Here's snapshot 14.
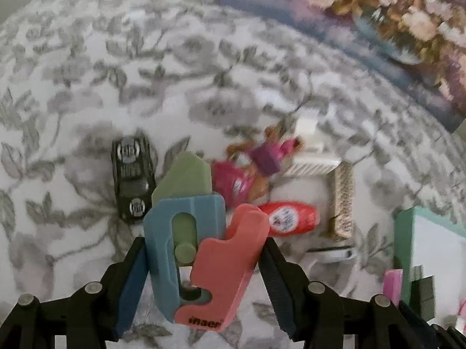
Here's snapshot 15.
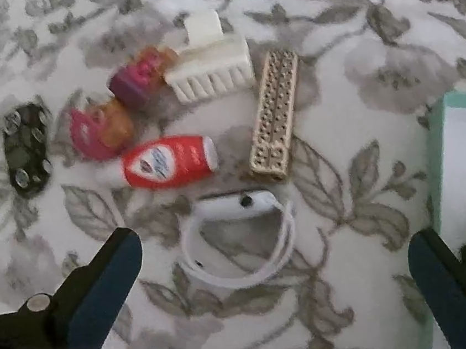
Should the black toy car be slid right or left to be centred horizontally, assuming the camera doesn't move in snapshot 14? Right
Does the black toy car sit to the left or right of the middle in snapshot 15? Left
